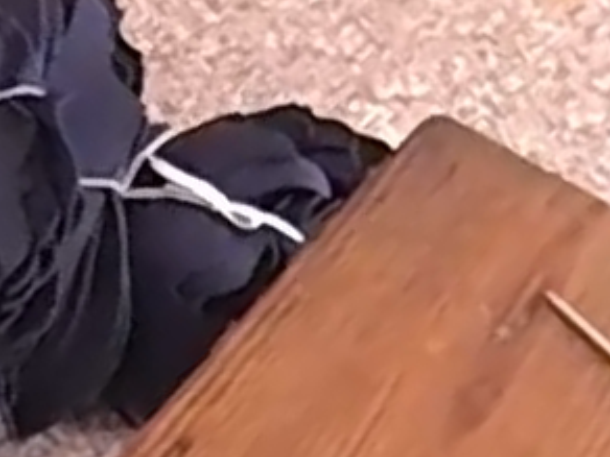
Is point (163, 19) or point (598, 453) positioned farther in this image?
point (163, 19)

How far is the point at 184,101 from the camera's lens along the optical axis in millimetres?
1087

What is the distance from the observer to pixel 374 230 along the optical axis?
0.52 metres

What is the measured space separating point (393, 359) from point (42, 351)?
1.387 ft

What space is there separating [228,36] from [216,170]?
0.21 metres

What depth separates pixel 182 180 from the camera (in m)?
0.93

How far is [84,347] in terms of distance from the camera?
2.886 ft

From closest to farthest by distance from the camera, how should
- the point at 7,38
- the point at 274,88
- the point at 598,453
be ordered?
1. the point at 598,453
2. the point at 7,38
3. the point at 274,88

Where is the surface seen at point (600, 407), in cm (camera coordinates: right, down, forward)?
(9.7, 5.9, 48.0)

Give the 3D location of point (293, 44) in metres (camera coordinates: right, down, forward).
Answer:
(-0.009, -0.141, 1.120)

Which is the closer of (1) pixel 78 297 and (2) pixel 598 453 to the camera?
(2) pixel 598 453

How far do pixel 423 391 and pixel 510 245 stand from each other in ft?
0.22

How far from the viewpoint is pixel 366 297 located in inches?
19.91

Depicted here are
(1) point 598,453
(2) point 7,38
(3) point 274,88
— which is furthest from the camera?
(3) point 274,88

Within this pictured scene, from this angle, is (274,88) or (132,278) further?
(274,88)

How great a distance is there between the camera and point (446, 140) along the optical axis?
1.784 ft

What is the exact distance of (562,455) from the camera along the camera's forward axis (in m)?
0.47

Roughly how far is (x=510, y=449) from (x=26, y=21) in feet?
1.56

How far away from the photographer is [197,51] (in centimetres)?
111.0

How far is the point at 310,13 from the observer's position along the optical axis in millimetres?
1135

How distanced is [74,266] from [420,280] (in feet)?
1.29

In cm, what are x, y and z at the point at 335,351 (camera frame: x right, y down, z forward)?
(1.0, 4.1, 49.3)

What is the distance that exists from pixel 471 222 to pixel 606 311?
0.190ft
